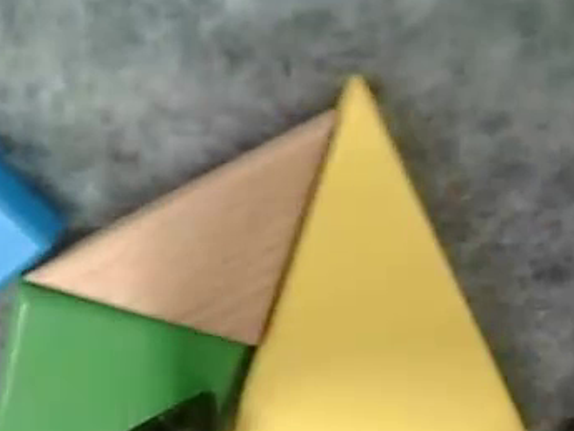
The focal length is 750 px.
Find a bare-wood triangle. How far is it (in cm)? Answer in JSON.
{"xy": [207, 255], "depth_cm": 10.4}
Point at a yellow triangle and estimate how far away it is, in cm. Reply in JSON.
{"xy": [380, 346], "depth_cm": 11.1}
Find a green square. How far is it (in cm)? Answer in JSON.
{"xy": [90, 381], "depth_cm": 11.6}
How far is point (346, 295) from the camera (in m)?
0.107
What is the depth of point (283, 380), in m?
0.115
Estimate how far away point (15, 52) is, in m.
0.100
